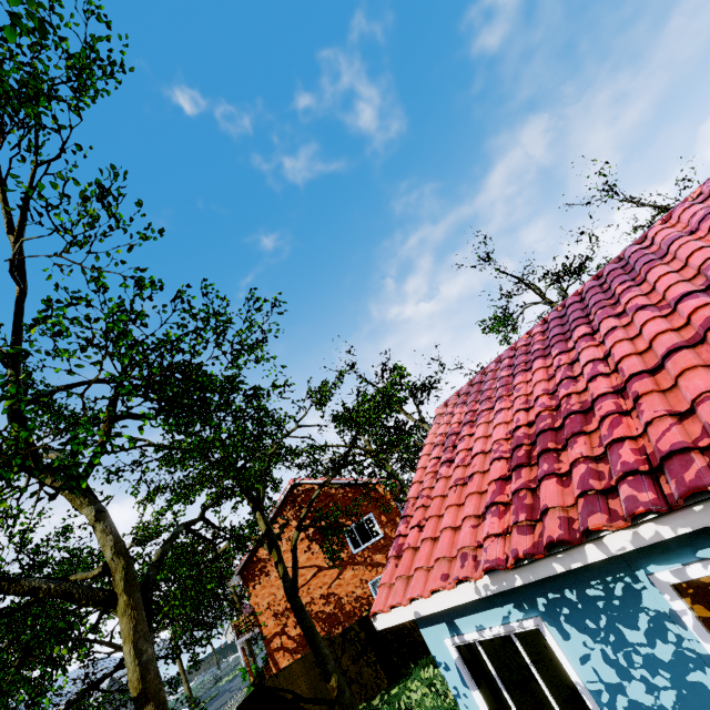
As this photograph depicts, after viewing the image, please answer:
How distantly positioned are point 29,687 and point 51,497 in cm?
684

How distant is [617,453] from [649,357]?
5.53ft

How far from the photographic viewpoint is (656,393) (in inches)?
168

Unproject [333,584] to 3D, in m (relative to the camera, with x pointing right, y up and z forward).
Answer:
(-1.23, -12.98, 20.11)

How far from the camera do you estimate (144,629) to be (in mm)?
6699

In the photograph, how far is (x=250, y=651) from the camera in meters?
31.3

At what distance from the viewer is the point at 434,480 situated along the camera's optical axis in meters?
7.99

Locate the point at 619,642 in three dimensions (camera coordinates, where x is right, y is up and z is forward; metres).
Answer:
(3.16, -3.43, 4.23)

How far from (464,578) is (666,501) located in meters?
2.69

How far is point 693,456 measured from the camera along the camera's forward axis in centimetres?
339

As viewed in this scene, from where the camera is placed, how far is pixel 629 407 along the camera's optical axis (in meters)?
4.54

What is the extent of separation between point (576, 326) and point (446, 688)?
38.0 ft

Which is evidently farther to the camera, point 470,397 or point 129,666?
point 470,397

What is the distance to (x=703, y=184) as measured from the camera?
681cm

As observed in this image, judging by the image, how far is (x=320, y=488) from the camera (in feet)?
48.8

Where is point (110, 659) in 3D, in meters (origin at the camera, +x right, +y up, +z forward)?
(-32.60, -40.59, 47.31)

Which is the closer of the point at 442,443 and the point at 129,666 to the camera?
the point at 129,666

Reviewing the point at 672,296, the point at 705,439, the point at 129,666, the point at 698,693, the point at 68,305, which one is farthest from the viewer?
the point at 68,305

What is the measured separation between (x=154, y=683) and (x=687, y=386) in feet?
30.6

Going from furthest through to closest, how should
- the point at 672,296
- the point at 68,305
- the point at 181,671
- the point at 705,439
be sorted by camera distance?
the point at 181,671 → the point at 68,305 → the point at 672,296 → the point at 705,439

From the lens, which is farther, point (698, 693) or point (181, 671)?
point (181, 671)

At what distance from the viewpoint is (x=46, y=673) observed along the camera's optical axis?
26.0 feet

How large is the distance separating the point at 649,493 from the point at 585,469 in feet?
2.84
